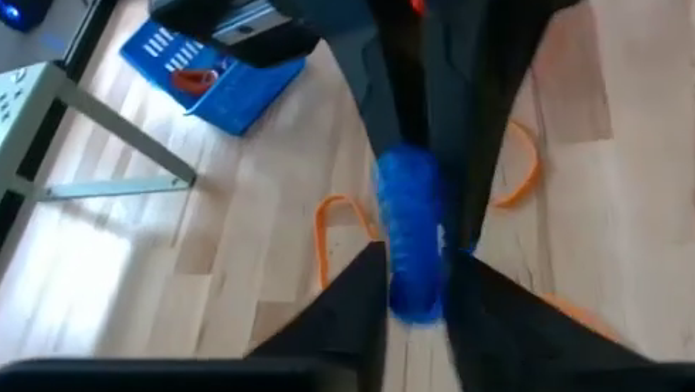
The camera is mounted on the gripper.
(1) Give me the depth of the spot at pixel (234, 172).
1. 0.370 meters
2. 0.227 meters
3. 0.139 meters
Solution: 1
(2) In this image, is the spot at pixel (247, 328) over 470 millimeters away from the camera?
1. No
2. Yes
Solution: 1
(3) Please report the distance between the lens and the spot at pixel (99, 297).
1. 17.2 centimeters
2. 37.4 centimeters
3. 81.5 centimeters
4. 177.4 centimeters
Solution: 2
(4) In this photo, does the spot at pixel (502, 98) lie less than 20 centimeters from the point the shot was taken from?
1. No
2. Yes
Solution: 2
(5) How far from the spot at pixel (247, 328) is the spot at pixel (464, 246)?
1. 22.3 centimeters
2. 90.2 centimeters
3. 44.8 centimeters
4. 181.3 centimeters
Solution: 1
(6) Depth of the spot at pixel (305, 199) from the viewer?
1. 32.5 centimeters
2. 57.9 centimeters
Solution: 1
